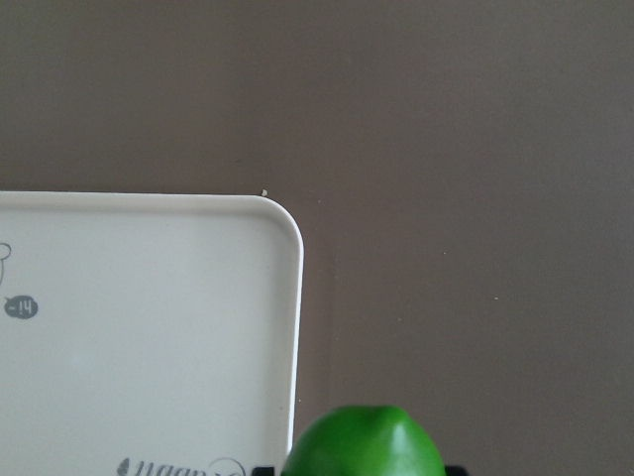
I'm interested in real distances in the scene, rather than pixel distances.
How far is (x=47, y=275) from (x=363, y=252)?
220 millimetres

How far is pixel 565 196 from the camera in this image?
0.825ft

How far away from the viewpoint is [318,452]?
5.30 inches

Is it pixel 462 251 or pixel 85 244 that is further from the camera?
pixel 85 244

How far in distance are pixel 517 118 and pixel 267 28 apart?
16.8 centimetres

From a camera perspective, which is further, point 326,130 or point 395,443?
point 326,130

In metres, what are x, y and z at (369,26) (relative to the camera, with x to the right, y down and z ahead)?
(0.032, -0.132, 0.287)

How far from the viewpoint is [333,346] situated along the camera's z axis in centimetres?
27.0

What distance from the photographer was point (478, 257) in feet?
0.846

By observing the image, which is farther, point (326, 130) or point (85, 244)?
point (85, 244)

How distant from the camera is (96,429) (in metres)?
0.296

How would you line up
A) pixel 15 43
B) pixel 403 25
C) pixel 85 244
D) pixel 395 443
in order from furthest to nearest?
pixel 15 43, pixel 85 244, pixel 403 25, pixel 395 443

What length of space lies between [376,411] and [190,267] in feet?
0.606

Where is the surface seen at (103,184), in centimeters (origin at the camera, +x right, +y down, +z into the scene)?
(-14.9, -3.6, 31.7)

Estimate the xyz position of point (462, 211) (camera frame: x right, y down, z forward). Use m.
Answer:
(0.082, -0.014, 0.263)

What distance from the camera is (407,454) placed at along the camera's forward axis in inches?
5.18

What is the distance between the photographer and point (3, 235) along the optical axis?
32.9 centimetres

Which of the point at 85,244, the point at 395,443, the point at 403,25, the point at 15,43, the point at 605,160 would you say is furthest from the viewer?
the point at 15,43

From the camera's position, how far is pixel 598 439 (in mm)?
236

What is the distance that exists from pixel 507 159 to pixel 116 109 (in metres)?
0.261

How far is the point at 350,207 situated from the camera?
10.91 inches

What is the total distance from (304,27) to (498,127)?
138 millimetres

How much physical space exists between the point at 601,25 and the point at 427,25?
3.79 inches
